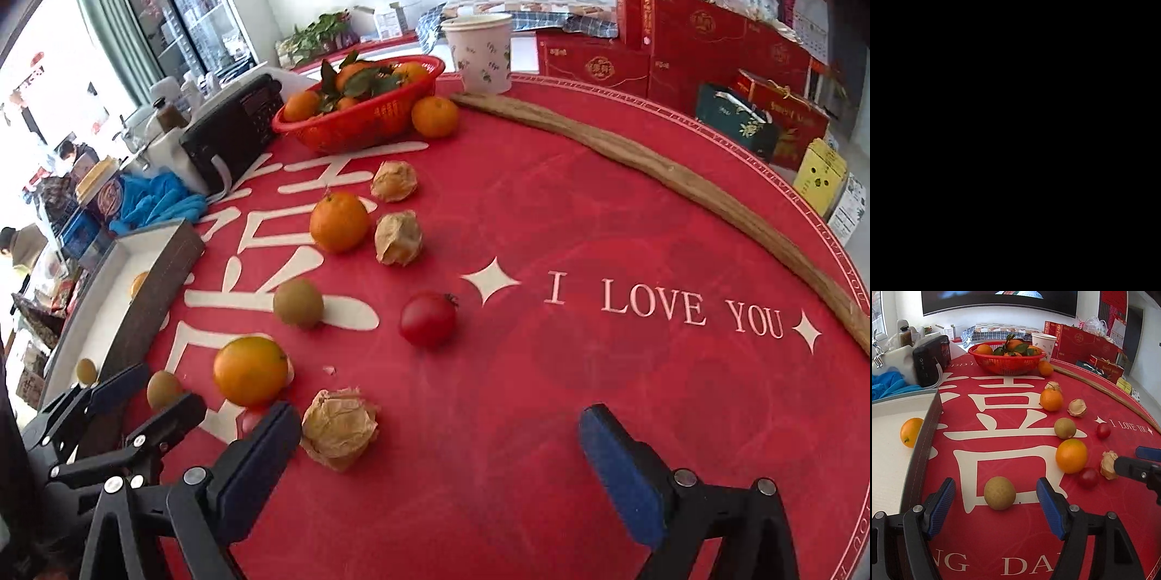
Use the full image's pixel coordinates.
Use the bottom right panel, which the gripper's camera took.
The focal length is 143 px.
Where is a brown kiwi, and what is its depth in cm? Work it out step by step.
Location: (999, 492)
Opposite edges: (987, 505), (1011, 482)
Apparent size = sqrt((1011 - 987)^2 + (505 - 482)^2) = 33 px
True size: about 2.5 cm
Depth = focal length * true size / apparent size = 143 * 2.5 / 33 = 10.8 cm
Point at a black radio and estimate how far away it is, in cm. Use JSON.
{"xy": [931, 362], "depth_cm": 21.1}
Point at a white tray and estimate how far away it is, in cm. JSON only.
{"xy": [874, 461], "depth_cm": 13.5}
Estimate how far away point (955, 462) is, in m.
0.144
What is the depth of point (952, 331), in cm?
120.4
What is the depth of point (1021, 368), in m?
0.247
